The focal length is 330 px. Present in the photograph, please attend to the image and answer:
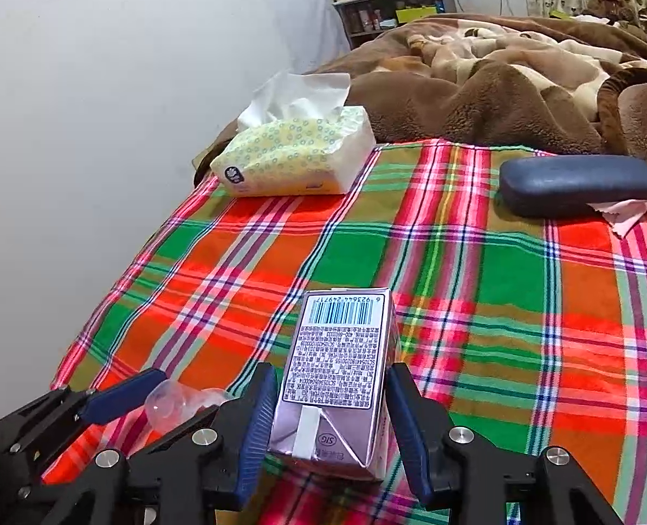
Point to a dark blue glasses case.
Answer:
(580, 184)

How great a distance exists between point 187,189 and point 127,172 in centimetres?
26.0

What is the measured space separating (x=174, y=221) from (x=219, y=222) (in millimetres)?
69

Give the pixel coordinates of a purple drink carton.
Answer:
(335, 381)

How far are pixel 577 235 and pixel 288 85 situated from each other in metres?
0.28

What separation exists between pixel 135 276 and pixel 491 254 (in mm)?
313

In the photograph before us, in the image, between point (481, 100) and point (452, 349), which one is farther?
point (481, 100)

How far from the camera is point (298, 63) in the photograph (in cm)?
154.5

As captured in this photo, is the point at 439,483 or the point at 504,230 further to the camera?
the point at 504,230

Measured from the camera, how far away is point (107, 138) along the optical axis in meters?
0.85

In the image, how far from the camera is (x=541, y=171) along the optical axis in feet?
0.63

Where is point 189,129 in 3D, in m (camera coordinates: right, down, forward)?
(-0.498, -0.508, 1.118)

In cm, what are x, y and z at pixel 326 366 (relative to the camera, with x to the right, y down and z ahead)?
(0.1, 3.6, 11.3)

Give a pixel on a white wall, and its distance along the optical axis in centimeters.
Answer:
(92, 149), 81.8 centimeters

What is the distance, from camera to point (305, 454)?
9.4cm

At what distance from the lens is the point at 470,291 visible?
0.18 metres

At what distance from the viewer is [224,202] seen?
34.8cm

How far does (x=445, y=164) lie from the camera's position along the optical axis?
0.26 m

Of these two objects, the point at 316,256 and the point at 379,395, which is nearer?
the point at 379,395

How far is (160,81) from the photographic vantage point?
96.2 centimetres
